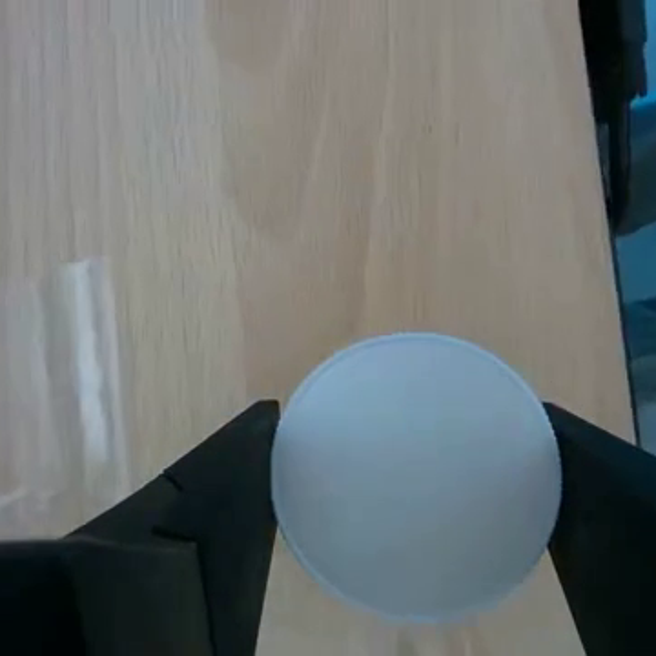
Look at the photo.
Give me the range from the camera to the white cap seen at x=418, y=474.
About 91 millimetres from the camera.
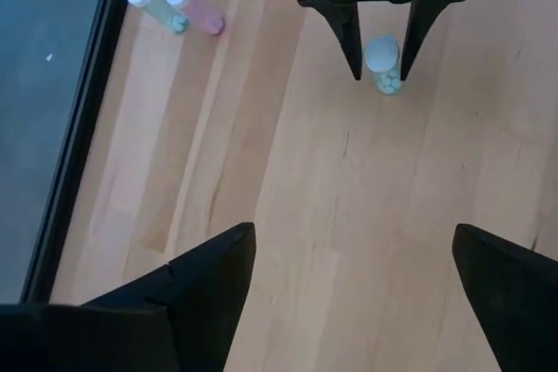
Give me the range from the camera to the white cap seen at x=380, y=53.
About 253 millimetres from the camera.
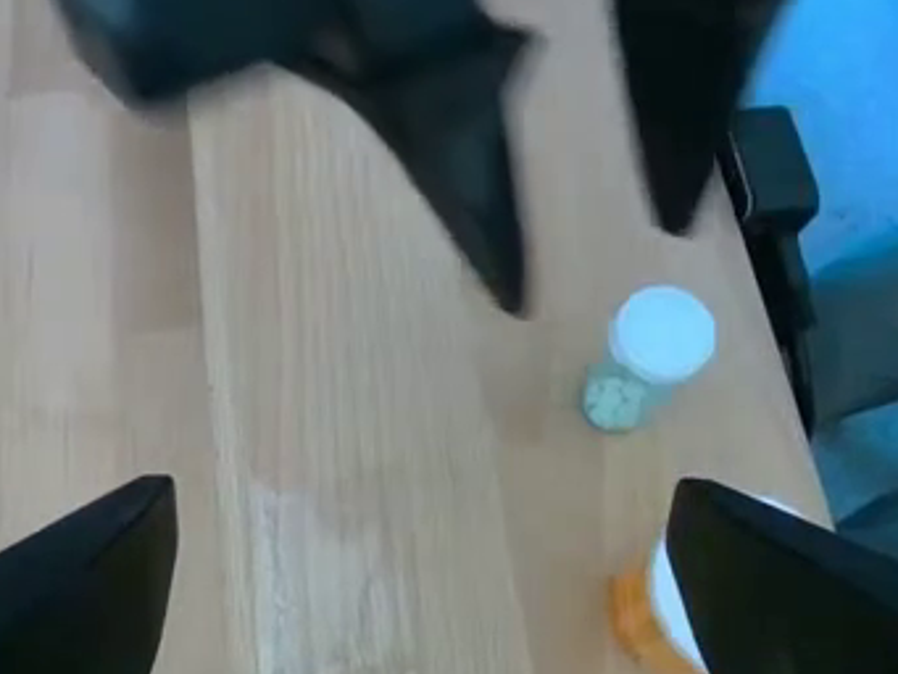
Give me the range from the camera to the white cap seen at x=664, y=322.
About 232 millimetres from the camera.
